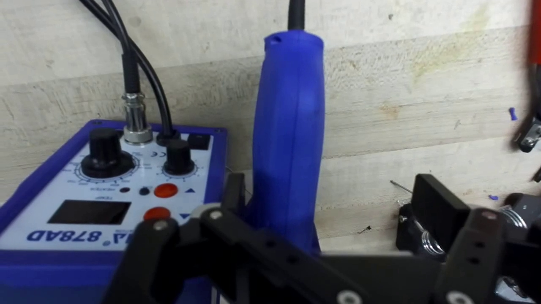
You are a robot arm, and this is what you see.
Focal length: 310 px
[request] Work out how far the surface at (124, 188) is from the dark display at (90, 211).
[reply] approximately 2.1 cm
[request] Of the two, the surface at (239, 100) and the dark display at (90, 211), which one is farther back?
[reply] the surface at (239, 100)
[request] How far do you reckon the heat gun at (290, 126) is from the surface at (300, 234)?
[reply] approximately 6.1 cm
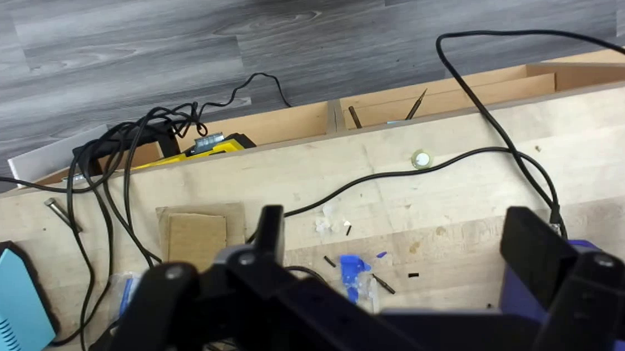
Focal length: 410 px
[request] Work out how far the surface at (546, 65) is from the crumpled blue scrap at (352, 271).
[reply] approximately 99.3 cm
[request] Of the two, the surface at (290, 119) and the surface at (207, 196), which one is farther back?
[reply] the surface at (290, 119)
[request] How far do you reckon the surface at (207, 196) is from the surface at (605, 163)?
[reply] approximately 49.8 cm
